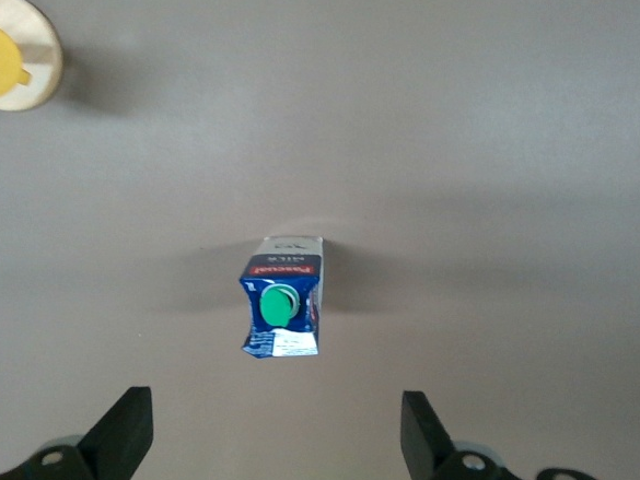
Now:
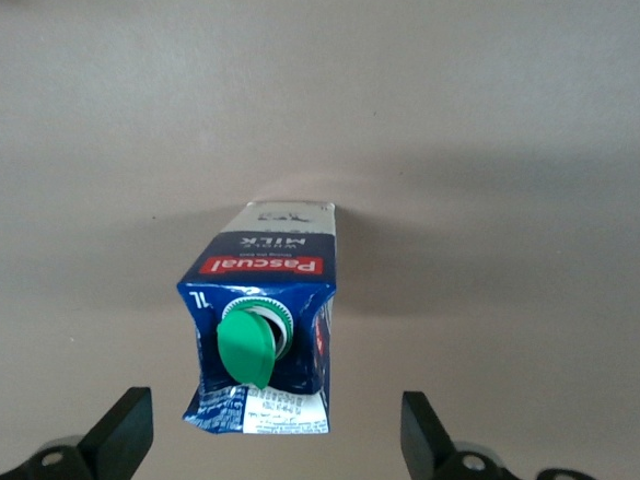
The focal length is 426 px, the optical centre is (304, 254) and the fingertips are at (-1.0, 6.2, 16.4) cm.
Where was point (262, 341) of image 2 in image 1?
[284, 304]
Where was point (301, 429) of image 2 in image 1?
[303, 352]
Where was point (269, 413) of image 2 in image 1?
[287, 345]
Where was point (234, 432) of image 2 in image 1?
[268, 356]
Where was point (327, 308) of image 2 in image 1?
[317, 291]
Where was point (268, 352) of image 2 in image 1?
[287, 310]
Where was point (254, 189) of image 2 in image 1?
[268, 229]
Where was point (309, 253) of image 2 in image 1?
[306, 263]
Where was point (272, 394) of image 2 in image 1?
[288, 335]
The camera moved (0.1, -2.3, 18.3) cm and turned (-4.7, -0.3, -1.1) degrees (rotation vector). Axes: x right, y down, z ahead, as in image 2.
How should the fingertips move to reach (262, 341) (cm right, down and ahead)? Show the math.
Same point in image 1: (284, 304)
Lens distortion: small
With the camera's turn undone = (284, 304) rotated by (4.7, 0.3, 1.1) degrees = (286, 268)
Parallax in y = 268 - 341 = -73 px
Pixels from centre = 268 - 254 = 14 px
Depth = (focal length · move down - pixels from centre · move ahead) / parallax = (426 · (-2.3) - 14 · 18.3) / (-73) = (-979.8 - 256.2) / (-73) = -1236 / (-73) = 16.9 cm
Right of the camera = (x - centre x) · depth / focal length = (262 - 304) · 16.9 / 426 = -1.7 cm
Down from the camera = (y - centre y) · depth / focal length = (341 - 254) · 16.9 / 426 = 3.5 cm
Offset = (right, down, depth) - fingertips = (-1.7, 3.5, 16.9) - (-1.0, 6.2, 16.4) = (-0.7, -2.7, 0.5) cm
Between the fingers? no
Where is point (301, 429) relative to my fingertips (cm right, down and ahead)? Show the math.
Same point in image 1: (303, 352)
Lens distortion: small
With the camera's turn undone = (303, 352) rotated by (4.7, 0.3, 1.1) degrees = (304, 316)
Parallax in y = 316 - 429 = -113 px
Pixels from centre = 316 - 254 = 62 px
Depth = (focal length · move down - pixels from centre · move ahead) / parallax = (426 · (-2.3) - 62 · 18.3) / (-113) = (-979.8 - 1134.6) / (-113) = -2114.4 / (-113) = 18.7 cm
Right of the camera = (x - centre x) · depth / focal length = (301 - 304) · 18.7 / 426 = -0.1 cm
Down from the camera = (y - centre y) · depth / focal length = (429 - 254) · 18.7 / 426 = 7.7 cm
Offset = (right, down, depth) - fingertips = (-0.1, 7.7, 18.7) - (-1.0, 6.2, 16.4) = (0.9, 1.5, 2.3) cm
Between the fingers? no
